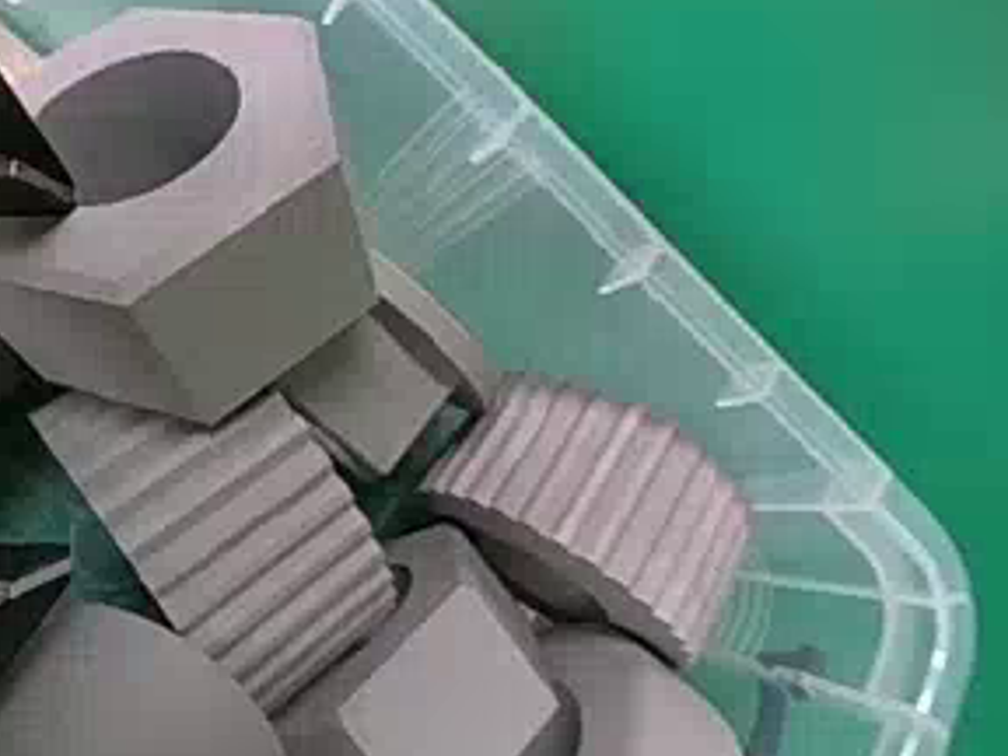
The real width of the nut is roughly 95 mm.
